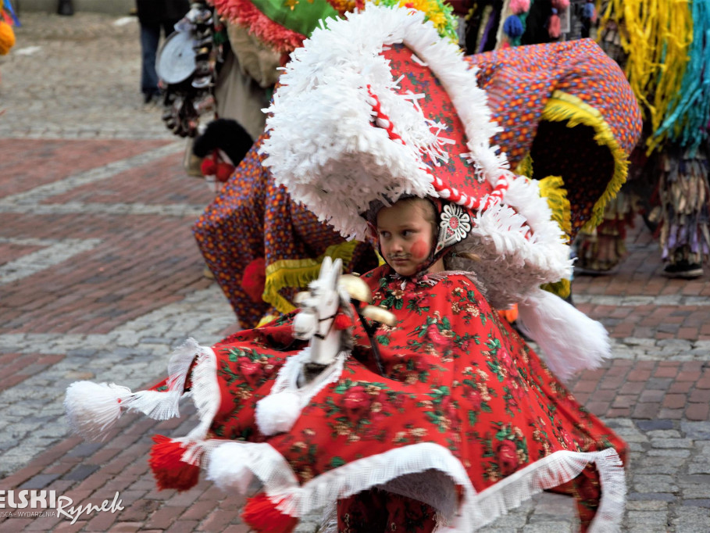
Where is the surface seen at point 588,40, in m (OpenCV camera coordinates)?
(0.90, -0.87, 4.03)

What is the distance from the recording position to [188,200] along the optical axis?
9.79 m

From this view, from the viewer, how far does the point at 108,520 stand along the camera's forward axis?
3956 mm

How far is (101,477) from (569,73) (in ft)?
8.16

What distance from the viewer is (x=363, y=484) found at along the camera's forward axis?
2393 millimetres

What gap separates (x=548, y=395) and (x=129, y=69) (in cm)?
1530

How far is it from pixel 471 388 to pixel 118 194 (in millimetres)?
7970

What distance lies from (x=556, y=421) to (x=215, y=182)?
4.30 metres

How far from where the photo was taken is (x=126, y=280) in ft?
24.6

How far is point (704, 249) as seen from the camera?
6.81 m

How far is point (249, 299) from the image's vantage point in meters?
4.47

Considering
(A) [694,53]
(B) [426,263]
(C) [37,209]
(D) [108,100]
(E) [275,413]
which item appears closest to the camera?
(E) [275,413]

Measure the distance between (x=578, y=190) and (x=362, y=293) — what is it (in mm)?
1445

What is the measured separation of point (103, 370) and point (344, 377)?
3406mm

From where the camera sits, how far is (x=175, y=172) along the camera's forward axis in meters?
11.0

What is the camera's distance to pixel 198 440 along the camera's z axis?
250 cm

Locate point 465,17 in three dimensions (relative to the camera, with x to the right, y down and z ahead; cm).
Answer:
(69, -154, 647)

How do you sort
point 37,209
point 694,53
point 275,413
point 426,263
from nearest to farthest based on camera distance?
point 275,413 < point 426,263 < point 694,53 < point 37,209

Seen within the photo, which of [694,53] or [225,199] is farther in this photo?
[694,53]

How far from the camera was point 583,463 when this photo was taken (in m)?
2.79

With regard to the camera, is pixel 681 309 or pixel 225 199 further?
pixel 681 309

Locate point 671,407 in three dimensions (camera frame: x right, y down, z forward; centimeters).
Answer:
(146, 65, 480)

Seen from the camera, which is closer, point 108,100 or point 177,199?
point 177,199
